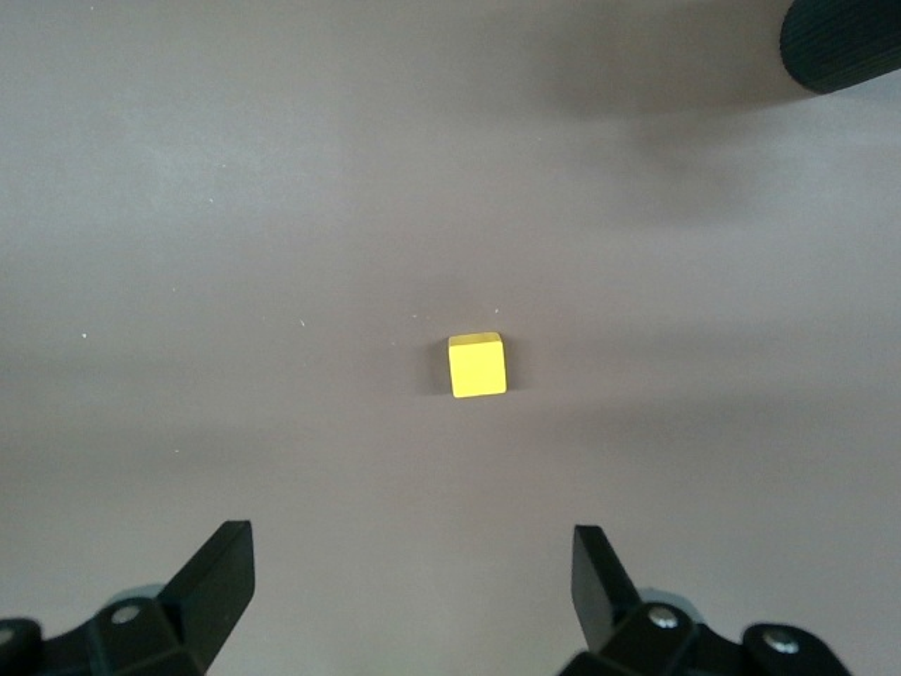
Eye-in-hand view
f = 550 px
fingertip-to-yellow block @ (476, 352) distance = 0.339 metres.
